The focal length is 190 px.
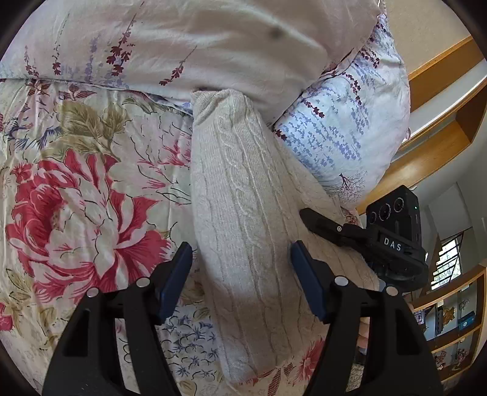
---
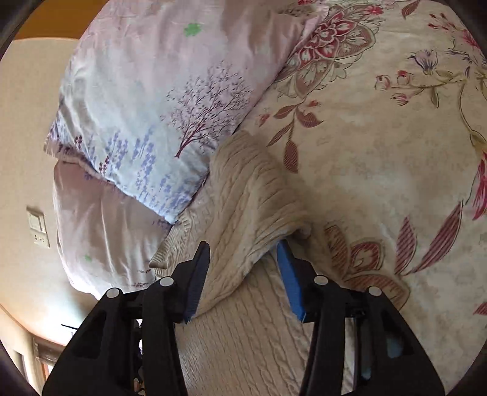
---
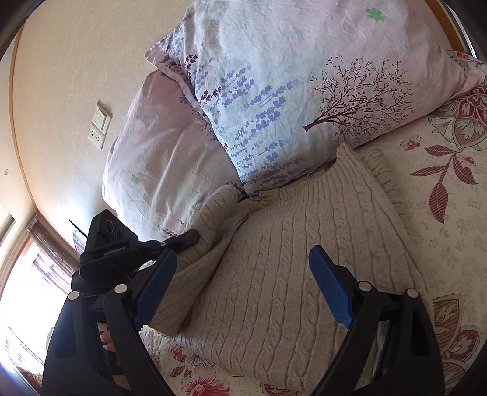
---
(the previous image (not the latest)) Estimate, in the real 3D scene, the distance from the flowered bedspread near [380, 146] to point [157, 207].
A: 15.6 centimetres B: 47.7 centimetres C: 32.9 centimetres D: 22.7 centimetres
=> C
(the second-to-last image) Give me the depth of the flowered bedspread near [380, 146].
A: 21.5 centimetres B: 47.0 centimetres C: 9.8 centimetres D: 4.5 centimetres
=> C
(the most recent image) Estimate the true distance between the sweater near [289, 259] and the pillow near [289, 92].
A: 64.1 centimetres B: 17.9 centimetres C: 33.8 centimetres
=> B
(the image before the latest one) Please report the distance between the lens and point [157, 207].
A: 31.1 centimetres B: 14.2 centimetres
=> A
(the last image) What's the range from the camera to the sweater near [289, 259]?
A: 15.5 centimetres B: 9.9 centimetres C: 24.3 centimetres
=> A
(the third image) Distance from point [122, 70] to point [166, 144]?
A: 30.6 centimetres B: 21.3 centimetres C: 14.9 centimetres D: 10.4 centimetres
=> A
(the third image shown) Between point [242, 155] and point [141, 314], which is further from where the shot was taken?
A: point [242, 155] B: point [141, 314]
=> A
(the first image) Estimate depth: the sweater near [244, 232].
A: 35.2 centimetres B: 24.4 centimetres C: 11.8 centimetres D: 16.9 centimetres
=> C
